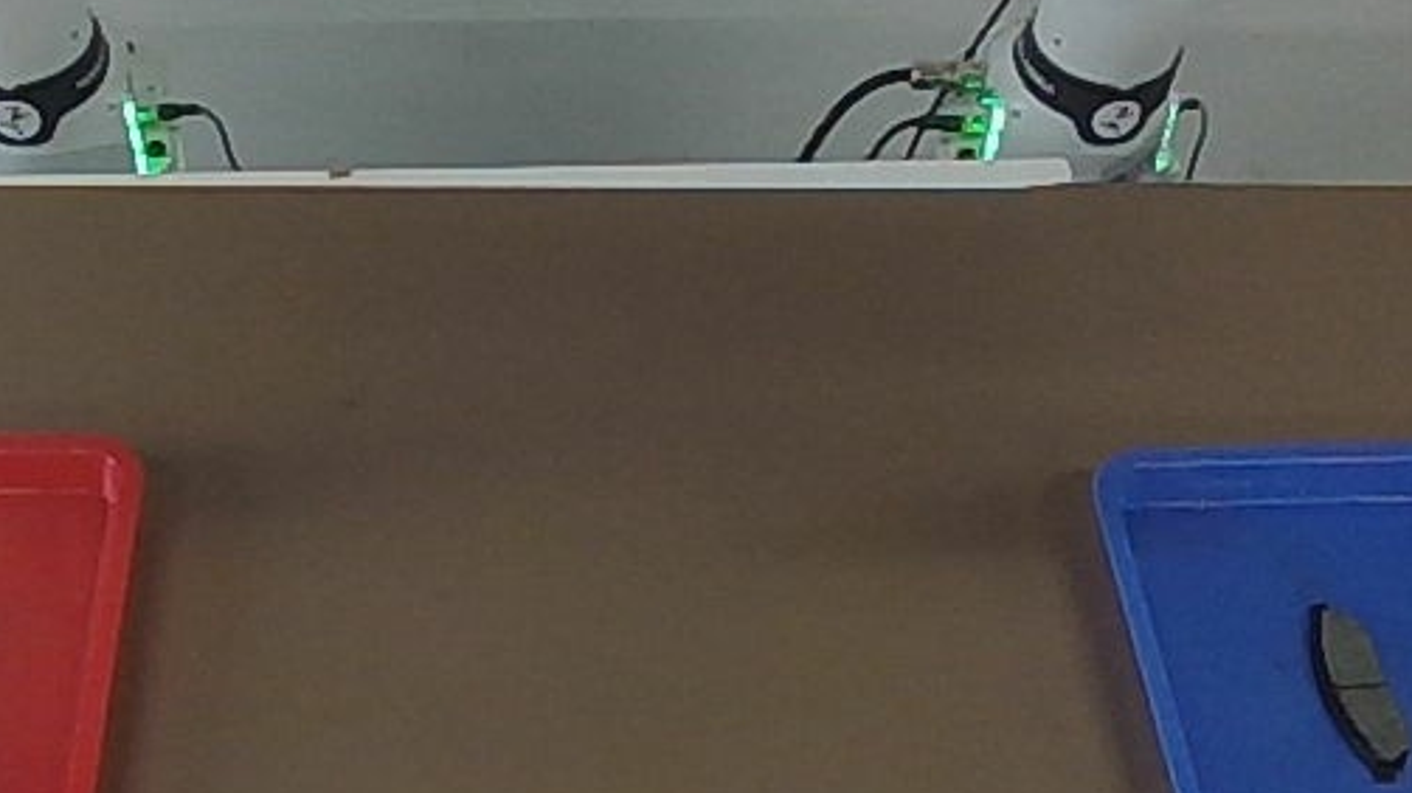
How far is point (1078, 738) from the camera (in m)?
0.992
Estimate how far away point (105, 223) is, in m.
1.212
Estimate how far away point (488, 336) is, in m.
1.162
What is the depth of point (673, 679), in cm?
101.4
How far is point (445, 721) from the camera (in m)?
0.990
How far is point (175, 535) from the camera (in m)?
1.058
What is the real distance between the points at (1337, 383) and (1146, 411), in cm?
13.3
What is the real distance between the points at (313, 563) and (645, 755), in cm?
23.6
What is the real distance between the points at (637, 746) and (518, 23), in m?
1.150
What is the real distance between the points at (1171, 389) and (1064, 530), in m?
0.143
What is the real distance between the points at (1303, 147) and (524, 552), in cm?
147.9
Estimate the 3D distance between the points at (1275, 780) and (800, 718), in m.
0.268
